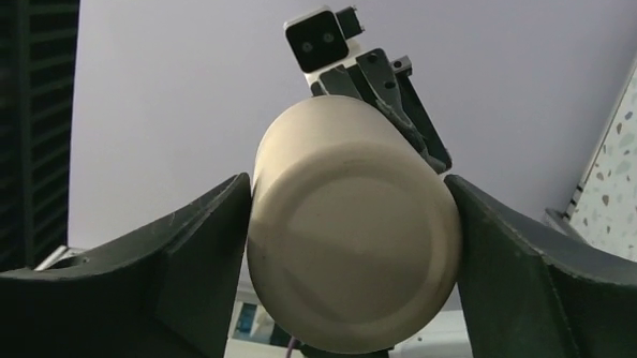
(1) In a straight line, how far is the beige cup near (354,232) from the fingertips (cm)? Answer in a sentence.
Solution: Distance from the claw tips to the beige cup near (354,232) is estimated at 3.7 cm.
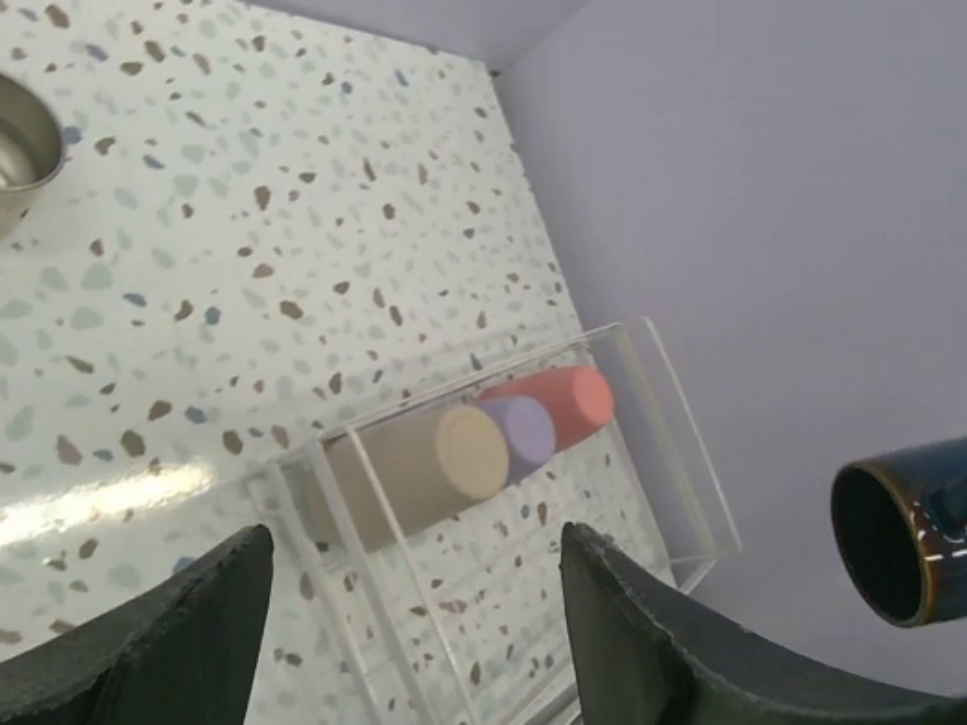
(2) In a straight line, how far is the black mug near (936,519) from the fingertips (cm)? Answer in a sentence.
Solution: Distance from the claw tips to the black mug near (936,519) is estimated at 19.0 cm.
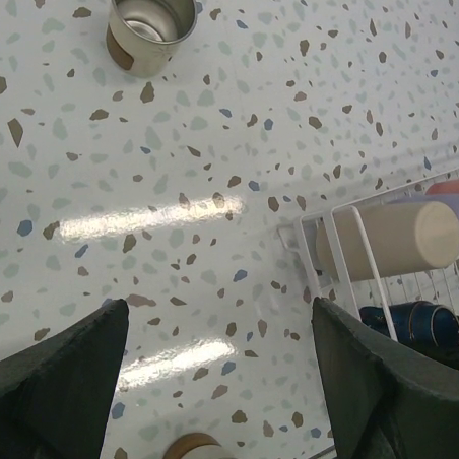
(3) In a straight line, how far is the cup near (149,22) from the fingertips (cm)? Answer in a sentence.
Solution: Distance from the claw tips to the cup near (149,22) is estimated at 38.1 cm.
